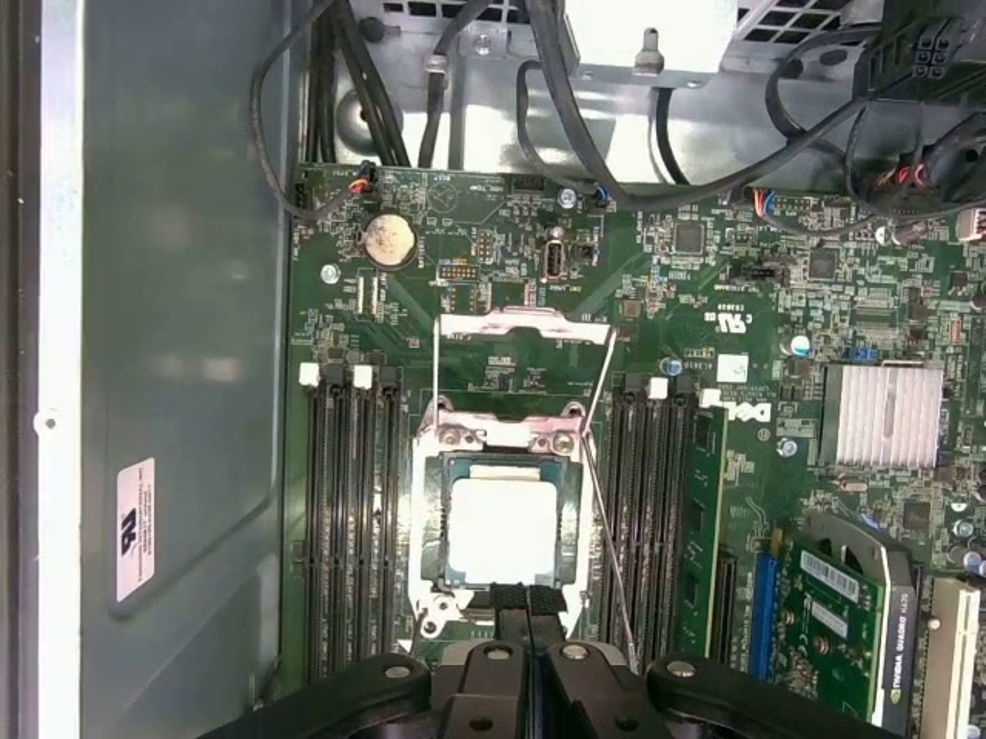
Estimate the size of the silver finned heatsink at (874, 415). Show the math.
True size ≈ 4.8 cm
Endpoints: (825, 413), (939, 419)
Apparent size = √((939 − 825)² + (419 − 413)²) = 114 px
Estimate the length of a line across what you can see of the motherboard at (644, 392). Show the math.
True size ≈ 18.7 cm
Endpoints: (626, 650), (658, 213)
Apparent size = √((658 − 626)² + (650 − 213)²) = 438 px
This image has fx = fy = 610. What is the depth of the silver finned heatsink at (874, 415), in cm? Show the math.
Distance from the camera = focal length × true size ÷ apparent size = 610 × 4.8 ÷ 114 = 25.7 cm
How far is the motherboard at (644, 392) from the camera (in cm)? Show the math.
Distance from the camera = focal length × true size ÷ apparent size = 610 × 18.7 ÷ 438 = 26.0 cm
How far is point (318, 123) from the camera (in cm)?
25.8
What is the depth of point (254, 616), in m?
0.24
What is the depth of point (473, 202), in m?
0.25
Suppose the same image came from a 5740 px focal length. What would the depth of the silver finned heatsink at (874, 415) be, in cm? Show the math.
Distance from the camera = focal length × true size ÷ apparent size = 5740 × 4.8 ÷ 114 = 241.7 cm
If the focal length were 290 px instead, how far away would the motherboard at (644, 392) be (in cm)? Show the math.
Distance from the camera = focal length × true size ÷ apparent size = 290 × 18.7 ÷ 438 = 12.4 cm
